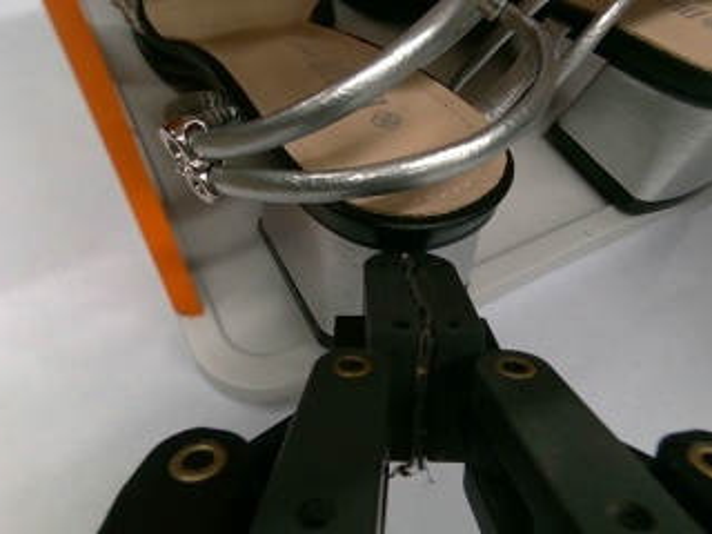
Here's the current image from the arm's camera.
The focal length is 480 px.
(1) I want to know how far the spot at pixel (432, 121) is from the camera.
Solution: 9.9 centimetres
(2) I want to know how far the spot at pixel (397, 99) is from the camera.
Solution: 10.3 centimetres
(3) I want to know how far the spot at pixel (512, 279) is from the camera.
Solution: 15.8 centimetres
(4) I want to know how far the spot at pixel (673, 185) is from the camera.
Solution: 16.3 centimetres
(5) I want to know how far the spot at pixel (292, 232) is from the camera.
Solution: 11.6 centimetres
